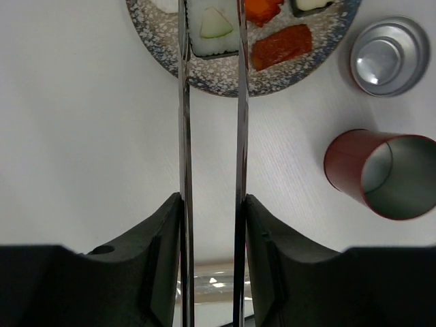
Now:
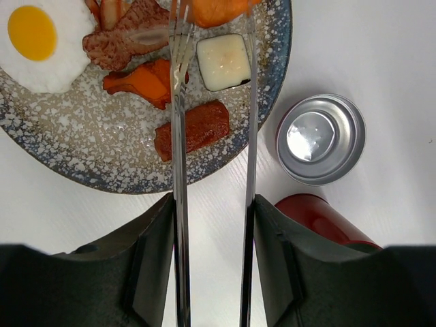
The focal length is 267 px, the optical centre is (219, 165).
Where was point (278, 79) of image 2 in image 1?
[354, 5]
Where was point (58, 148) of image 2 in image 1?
[175, 58]
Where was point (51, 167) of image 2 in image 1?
[170, 70]
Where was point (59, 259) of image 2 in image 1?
on the gripper
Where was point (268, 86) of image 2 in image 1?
[346, 12]
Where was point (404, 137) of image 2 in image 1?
out of view
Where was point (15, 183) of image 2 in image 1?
[136, 90]
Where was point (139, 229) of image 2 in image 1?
on the gripper
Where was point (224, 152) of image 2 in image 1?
[305, 67]
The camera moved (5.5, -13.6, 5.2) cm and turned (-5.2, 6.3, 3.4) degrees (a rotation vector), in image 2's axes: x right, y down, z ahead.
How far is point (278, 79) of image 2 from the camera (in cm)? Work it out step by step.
Same point in image 1: (354, 5)
Lens distortion: small
With the camera's turn undone = (354, 5) rotated by (5.2, -6.3, -3.4) degrees = (316, -28)
Parallax in y = -28 - 79 = -107 px
Pixels from centre = -28 - 165 = -193 px
Depth = (focal length * move down - pixels from centre * move ahead) / parallax = (267 * (-13.6) - (-193) * 5.2) / (-107) = (-3631.2 - (-1003.6)) / (-107) = -2627.6 / (-107) = 24.6 cm
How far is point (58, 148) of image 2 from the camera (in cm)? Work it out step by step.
Same point in image 1: (175, 58)
Lens distortion: small
With the camera's turn undone = (175, 58) rotated by (5.2, -6.3, -3.4) degrees = (134, 29)
Parallax in y = 29 - 148 = -119 px
Pixels from centre = 29 - 165 = -136 px
Depth = (focal length * move down - pixels from centre * move ahead) / parallax = (267 * (-13.6) - (-136) * 5.2) / (-119) = (-3631.2 - (-707.2)) / (-119) = -2924 / (-119) = 24.6 cm
